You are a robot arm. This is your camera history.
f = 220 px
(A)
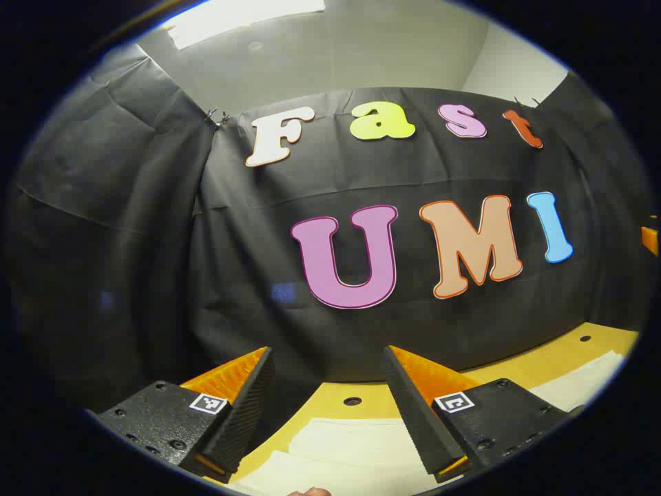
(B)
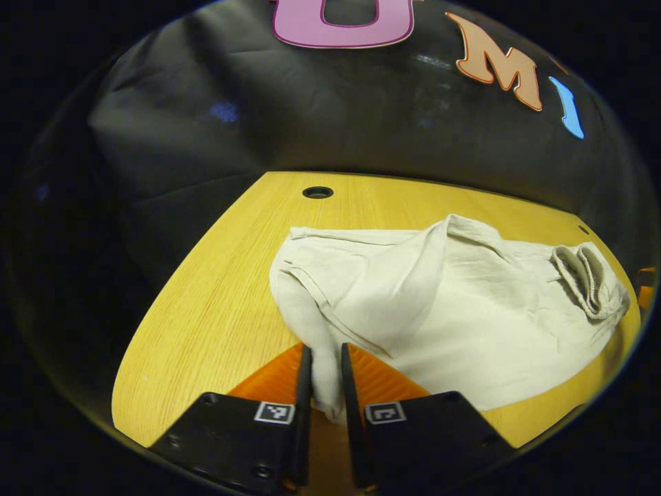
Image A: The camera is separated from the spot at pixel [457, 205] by 0.571 m.
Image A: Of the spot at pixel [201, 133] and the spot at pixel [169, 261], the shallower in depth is the spot at pixel [169, 261].
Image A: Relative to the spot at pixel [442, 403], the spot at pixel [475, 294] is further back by 0.473 m.
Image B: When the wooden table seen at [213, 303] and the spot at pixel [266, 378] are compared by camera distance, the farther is the wooden table seen at [213, 303].
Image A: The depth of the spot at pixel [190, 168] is 0.681 m.
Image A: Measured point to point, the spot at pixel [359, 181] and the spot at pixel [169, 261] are 0.680 m apart.
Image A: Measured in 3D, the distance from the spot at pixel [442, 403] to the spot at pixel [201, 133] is 1.112 m.
